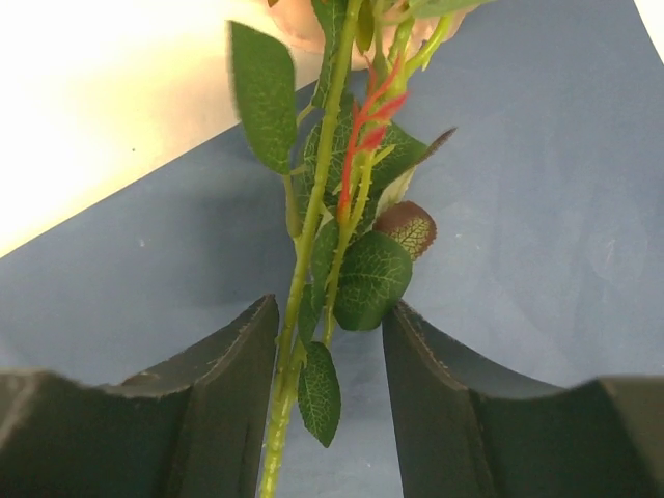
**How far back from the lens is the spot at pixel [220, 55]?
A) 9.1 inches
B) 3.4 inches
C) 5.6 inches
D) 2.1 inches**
C

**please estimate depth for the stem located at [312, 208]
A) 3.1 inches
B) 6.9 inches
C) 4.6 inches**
C

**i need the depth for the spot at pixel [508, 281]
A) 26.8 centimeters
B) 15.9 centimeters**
B

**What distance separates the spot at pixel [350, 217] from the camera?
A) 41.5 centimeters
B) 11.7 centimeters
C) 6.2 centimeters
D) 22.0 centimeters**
B

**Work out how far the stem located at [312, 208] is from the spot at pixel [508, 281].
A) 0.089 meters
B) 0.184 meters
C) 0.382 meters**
A

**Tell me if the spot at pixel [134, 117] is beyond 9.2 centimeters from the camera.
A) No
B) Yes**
B

